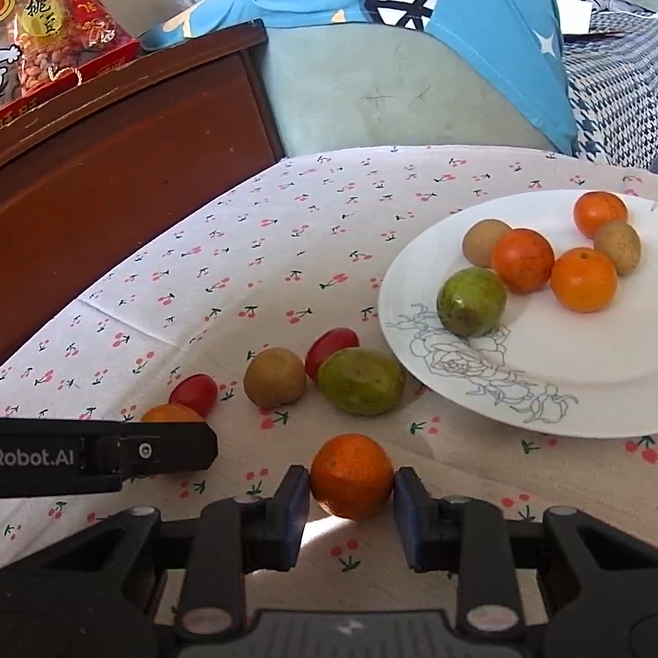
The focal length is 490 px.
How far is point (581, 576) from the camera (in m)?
0.062
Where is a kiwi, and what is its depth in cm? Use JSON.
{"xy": [274, 380], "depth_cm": 20.9}
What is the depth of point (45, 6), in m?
0.382
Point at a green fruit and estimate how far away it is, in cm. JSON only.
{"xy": [360, 380], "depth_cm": 19.4}
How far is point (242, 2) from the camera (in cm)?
41.4
